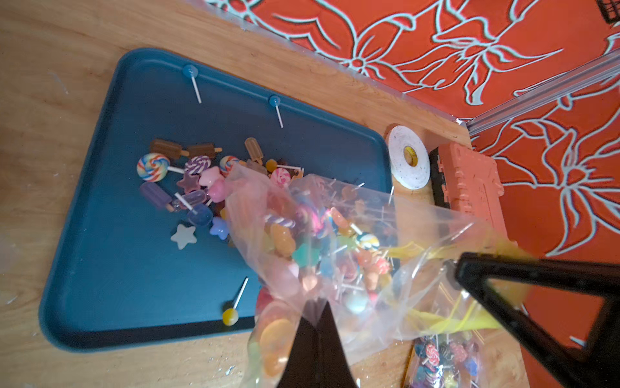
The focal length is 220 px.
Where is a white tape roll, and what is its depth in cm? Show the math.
Position in the image: (412, 177)
Opposite edges: (404, 126), (414, 189)
Apparent size = √((414 − 404)² + (189 − 126)²) = 64 px
Actual size ≈ 12.2 cm
Depth = focal length × actual size / apparent size = 220 × 12.2 / 64 = 41.9 cm
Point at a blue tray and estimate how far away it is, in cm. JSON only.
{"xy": [130, 291], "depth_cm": 18.7}
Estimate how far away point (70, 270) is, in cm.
17.4
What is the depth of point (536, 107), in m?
0.556
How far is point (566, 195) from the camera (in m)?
0.499
